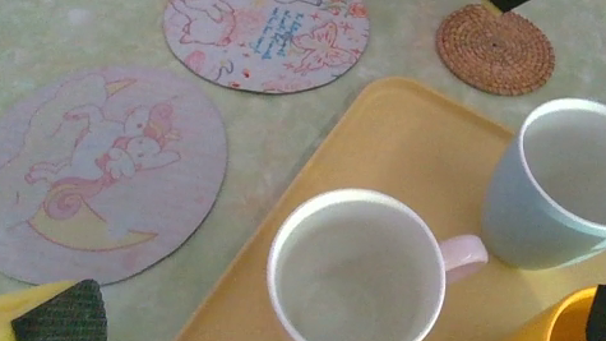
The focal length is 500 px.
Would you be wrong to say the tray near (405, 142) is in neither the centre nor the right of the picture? Yes
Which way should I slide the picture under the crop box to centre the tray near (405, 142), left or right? Left
